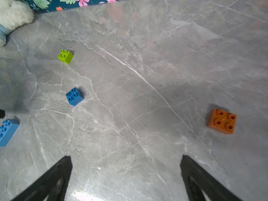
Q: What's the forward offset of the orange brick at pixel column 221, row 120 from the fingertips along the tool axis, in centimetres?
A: 9.3
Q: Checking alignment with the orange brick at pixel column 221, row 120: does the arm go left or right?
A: right
